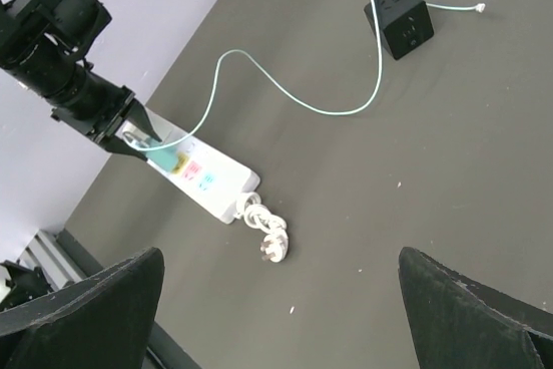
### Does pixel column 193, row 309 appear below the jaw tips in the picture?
yes

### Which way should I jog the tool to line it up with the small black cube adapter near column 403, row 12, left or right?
right

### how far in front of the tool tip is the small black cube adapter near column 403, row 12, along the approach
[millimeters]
399

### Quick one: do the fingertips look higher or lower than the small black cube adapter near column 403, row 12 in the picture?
lower

